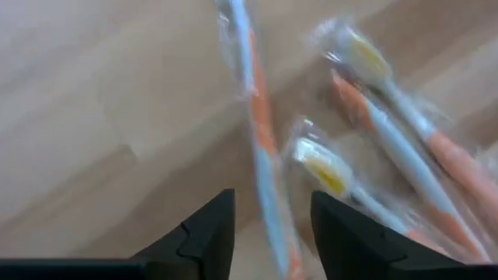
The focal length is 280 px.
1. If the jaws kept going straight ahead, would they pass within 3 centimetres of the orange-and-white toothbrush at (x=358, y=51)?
nope
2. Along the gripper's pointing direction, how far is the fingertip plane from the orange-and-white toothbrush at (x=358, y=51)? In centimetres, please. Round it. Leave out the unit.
5
